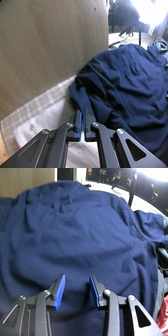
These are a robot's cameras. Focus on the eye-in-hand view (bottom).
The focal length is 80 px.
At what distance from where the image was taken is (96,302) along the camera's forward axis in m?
0.071

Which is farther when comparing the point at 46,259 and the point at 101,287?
the point at 46,259

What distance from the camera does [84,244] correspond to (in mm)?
156

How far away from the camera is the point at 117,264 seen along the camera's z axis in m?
0.144

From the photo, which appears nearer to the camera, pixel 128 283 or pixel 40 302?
pixel 40 302

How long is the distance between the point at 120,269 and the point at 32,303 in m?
0.142

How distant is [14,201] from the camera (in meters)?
0.201

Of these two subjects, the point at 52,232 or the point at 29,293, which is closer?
the point at 29,293

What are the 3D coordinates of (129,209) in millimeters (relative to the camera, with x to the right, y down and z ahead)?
(151, -135, 216)

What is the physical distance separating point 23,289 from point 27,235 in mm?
118

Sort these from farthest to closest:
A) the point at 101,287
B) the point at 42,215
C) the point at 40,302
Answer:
the point at 42,215
the point at 101,287
the point at 40,302

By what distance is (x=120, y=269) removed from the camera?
0.456 feet

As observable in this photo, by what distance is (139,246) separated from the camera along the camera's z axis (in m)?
0.161

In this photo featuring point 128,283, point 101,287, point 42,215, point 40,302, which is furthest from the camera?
point 42,215

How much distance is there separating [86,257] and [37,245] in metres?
0.100

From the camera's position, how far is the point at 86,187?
0.251 m

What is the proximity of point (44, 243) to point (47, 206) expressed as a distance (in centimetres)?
13.4

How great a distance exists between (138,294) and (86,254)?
0.126 metres

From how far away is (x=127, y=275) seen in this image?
132mm

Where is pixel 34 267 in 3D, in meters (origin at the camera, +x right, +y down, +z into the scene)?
(-0.085, 0.027, 0.123)

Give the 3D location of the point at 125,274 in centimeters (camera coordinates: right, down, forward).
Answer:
(7.5, 3.9, 13.3)

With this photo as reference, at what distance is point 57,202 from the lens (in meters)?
0.211

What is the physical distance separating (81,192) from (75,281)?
27.6 centimetres
